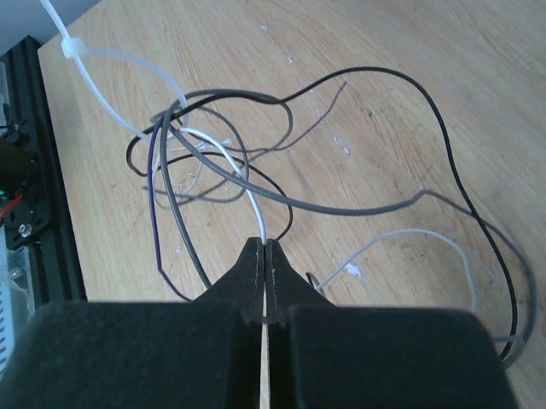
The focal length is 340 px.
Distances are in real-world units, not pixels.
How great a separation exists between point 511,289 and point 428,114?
152 mm

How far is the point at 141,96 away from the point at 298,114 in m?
0.222

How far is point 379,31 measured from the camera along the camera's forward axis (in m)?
0.336

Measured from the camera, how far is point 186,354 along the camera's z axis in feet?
0.116

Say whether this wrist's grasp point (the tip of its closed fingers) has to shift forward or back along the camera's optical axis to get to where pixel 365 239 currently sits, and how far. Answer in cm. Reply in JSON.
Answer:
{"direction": "forward", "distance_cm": 12.2}

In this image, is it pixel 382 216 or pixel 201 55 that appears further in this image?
pixel 201 55

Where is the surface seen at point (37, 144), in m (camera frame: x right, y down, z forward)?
(-0.321, -0.084, 0.449)

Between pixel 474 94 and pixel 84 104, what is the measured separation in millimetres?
475

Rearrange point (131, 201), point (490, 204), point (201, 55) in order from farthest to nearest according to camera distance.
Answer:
1. point (201, 55)
2. point (131, 201)
3. point (490, 204)

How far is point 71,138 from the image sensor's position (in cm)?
44.9

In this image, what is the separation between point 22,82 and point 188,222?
0.439 m

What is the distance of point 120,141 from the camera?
411 millimetres

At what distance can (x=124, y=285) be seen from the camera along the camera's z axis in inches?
13.18

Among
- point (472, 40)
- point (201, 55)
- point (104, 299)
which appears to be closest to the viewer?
point (472, 40)

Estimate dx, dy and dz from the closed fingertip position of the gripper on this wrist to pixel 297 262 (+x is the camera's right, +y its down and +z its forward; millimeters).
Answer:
(25, 29, 134)

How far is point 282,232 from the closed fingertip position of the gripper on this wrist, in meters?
0.149

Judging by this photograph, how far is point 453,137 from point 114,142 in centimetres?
37.5

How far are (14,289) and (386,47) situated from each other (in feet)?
1.574

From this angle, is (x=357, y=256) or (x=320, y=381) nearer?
(x=320, y=381)

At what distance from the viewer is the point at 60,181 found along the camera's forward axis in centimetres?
42.5

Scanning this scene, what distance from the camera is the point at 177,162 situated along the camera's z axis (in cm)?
36.8

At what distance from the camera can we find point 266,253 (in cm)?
12.2

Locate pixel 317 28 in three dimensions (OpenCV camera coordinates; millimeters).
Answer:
(47, -196, 365)

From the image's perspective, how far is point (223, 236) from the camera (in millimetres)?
316

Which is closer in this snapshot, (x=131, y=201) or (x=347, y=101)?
(x=347, y=101)

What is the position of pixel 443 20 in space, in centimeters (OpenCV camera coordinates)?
(16.0, -17.7, 31.5)

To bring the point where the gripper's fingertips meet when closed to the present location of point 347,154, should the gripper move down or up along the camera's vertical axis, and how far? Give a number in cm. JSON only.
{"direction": "up", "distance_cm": 6.5}
